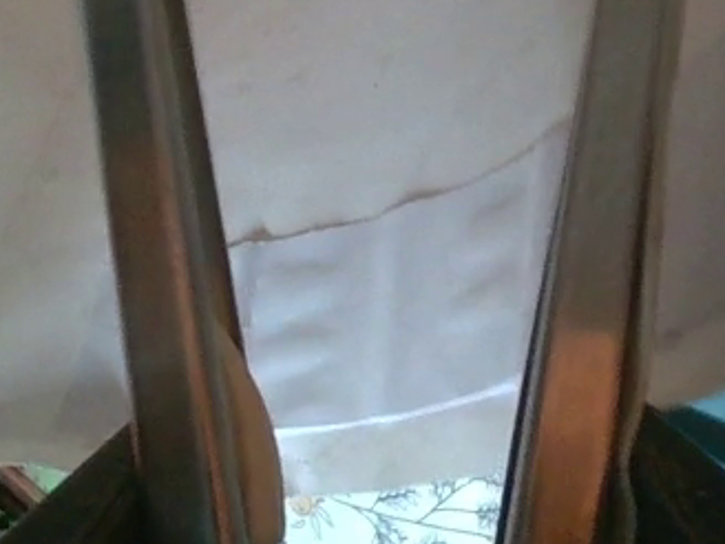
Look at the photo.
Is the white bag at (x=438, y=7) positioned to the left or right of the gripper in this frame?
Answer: right
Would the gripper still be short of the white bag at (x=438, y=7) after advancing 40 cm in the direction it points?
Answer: nope
